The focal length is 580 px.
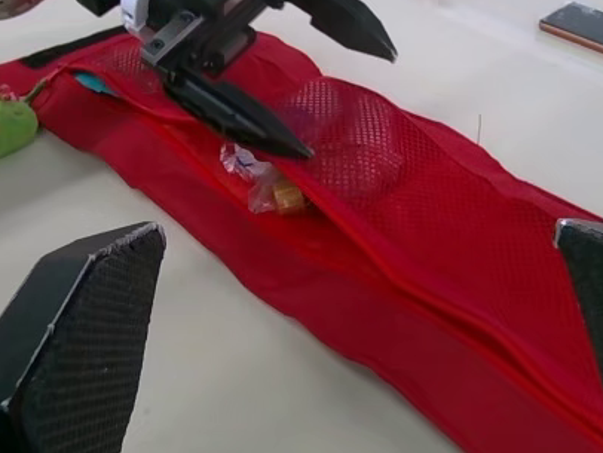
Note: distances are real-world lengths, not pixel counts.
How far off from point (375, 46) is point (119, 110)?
6.49 inches

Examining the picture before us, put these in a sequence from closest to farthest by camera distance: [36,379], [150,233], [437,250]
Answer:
[36,379] < [150,233] < [437,250]

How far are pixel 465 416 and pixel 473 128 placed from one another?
0.21m

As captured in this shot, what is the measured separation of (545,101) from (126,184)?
11.75 inches

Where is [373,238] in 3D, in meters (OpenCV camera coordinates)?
(0.035, 0.005, 0.284)

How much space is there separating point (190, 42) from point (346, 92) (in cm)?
11.9

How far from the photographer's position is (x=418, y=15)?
52.0cm

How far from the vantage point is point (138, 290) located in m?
0.09

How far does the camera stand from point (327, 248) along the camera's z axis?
0.943 ft

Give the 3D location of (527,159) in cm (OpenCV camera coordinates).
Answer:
(14.0, -4.2, 35.7)

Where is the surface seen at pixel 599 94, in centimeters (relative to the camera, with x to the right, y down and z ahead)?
(22.5, -10.0, 43.4)

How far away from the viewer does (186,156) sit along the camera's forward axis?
332 mm

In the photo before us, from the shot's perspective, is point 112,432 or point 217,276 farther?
point 217,276

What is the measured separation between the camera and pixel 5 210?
1.015 ft

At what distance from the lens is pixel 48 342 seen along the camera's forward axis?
0.06m

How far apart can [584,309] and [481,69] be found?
39.2cm

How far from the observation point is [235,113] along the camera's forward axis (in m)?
0.27

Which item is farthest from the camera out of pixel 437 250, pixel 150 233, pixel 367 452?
pixel 437 250

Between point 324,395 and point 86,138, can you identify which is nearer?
point 324,395

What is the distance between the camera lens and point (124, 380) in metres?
0.08

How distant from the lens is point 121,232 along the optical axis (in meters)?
0.10

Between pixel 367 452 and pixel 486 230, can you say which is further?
pixel 486 230

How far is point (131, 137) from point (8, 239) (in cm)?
9.3
